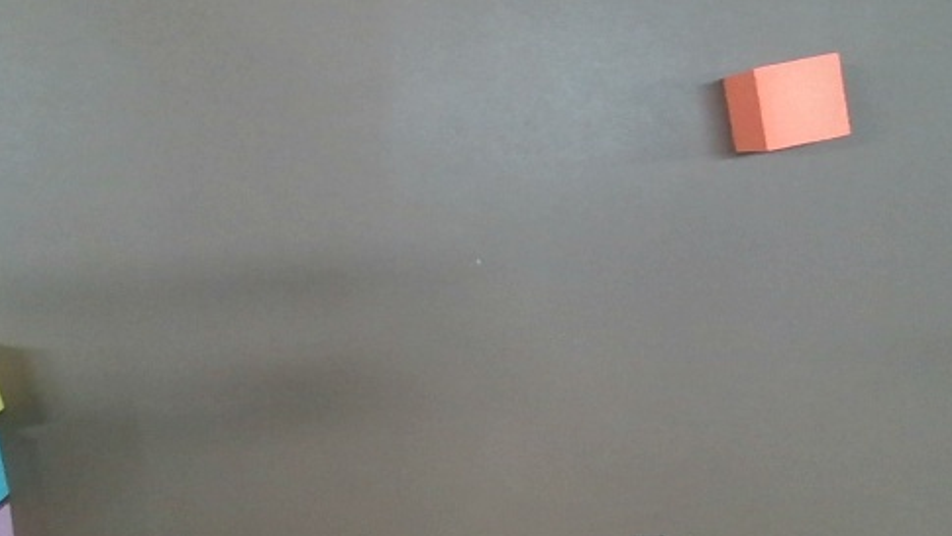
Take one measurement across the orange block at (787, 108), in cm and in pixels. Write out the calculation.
Real size: about 5.6 cm
Edge pixels: (780, 64), (794, 143)
Size in pixels = sqrt((794 - 780)^2 + (143 - 64)^2) = 80 px
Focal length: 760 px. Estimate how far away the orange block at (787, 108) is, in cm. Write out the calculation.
Depth = focal length * real size / size in pixels = 760 * 5.6 / 80 = 53.2 cm
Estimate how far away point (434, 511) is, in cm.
62.5
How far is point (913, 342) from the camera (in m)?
0.617
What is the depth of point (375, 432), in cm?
61.6
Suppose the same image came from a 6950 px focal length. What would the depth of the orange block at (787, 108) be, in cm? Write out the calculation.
Depth = focal length * real size / size in pixels = 6950 * 5.6 / 80 = 486.5 cm
